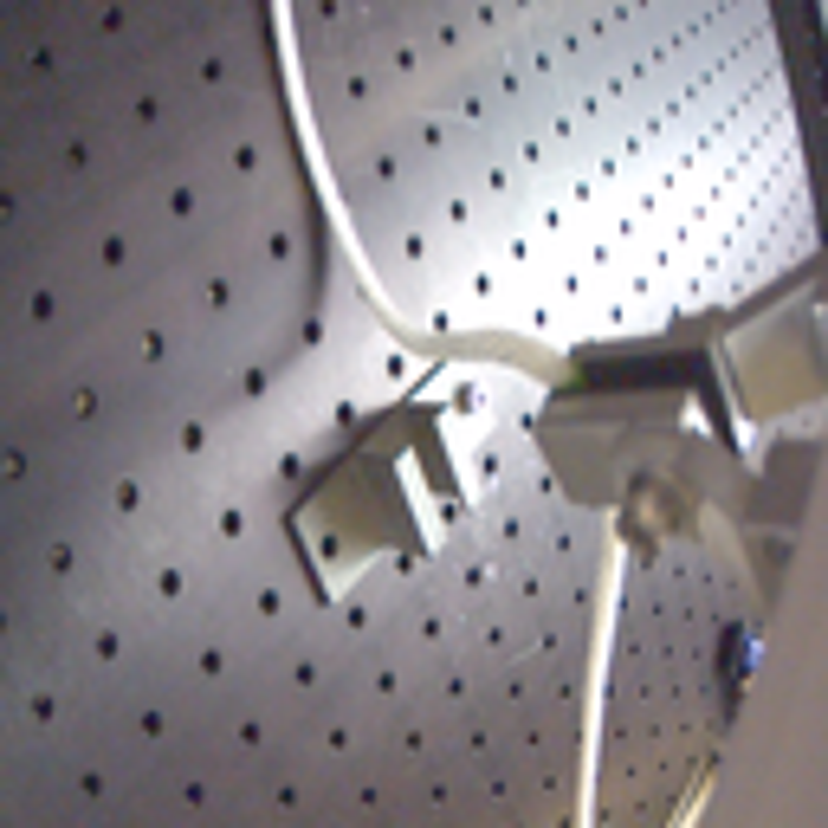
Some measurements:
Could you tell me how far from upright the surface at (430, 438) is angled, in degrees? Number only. 2
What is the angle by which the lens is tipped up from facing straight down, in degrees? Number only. 36
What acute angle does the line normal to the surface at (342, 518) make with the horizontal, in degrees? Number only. 90
